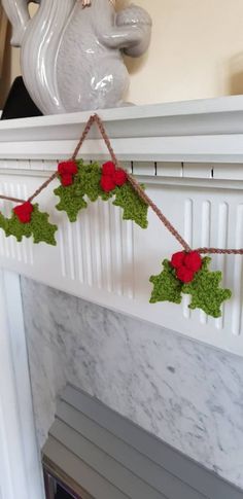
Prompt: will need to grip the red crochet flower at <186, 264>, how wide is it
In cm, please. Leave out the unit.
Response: 4.2

